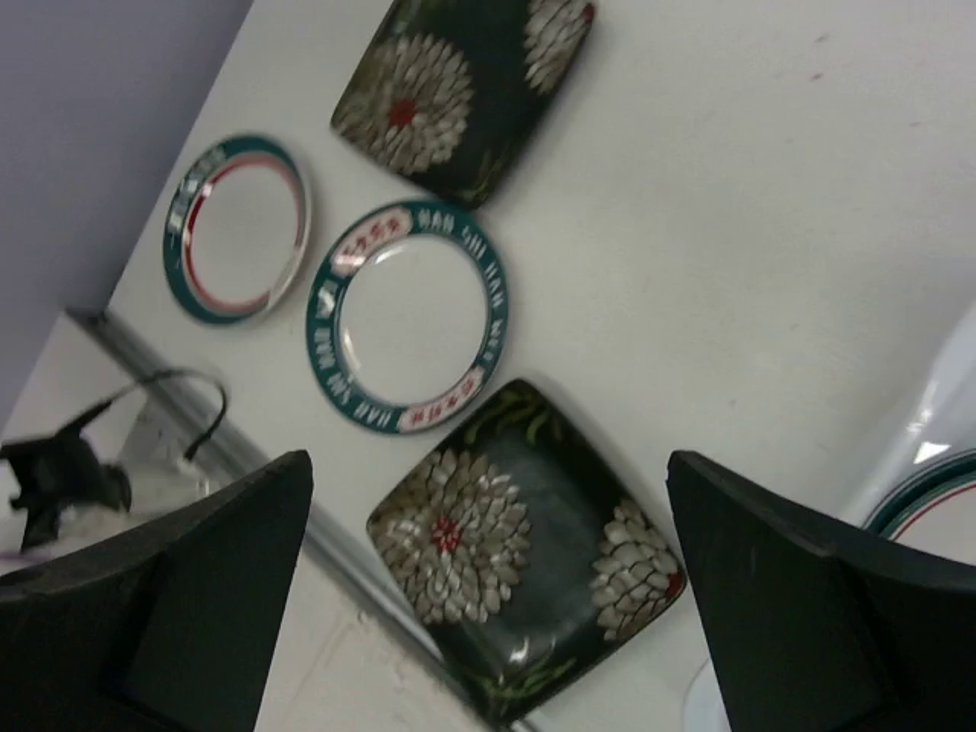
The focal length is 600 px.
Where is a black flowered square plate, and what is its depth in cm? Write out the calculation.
Pixel: (513, 540)
Edges: (437, 449), (598, 660)
Apparent size = sqrt((598 - 437)^2 + (660 - 449)^2) = 265 px
Real size: about 19.0 cm
Depth = focal length * real size / apparent size = 600 * 19.0 / 265 = 43.0 cm
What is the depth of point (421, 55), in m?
0.53
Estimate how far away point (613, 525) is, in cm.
42.1
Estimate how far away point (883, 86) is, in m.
0.39
